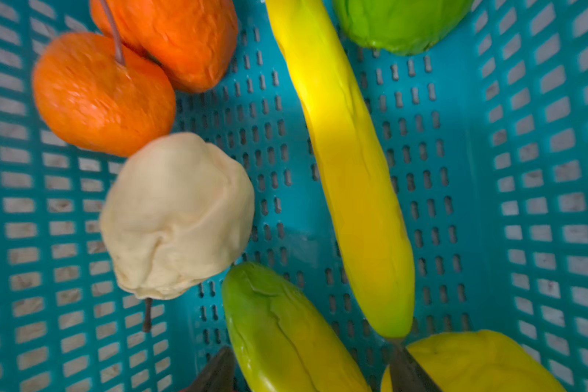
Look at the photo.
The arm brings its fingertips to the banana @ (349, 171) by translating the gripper 0.8 in to the right, 2.1 in up and 2.2 in forward.
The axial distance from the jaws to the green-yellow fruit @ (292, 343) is 0.4 in.
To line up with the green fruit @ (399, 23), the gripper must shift right.
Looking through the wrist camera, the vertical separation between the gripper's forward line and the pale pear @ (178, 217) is 1.6 in up.
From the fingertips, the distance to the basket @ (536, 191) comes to 4.4 in.
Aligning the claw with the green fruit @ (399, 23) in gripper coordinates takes 1.6 in to the right and 4.3 in up.
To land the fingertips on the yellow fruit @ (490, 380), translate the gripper 2.5 in to the right, 0.0 in down and 0.3 in back.
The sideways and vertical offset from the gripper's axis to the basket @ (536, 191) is 3.6 in to the right and 2.0 in up.
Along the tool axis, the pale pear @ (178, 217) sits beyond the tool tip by 1.3 in.
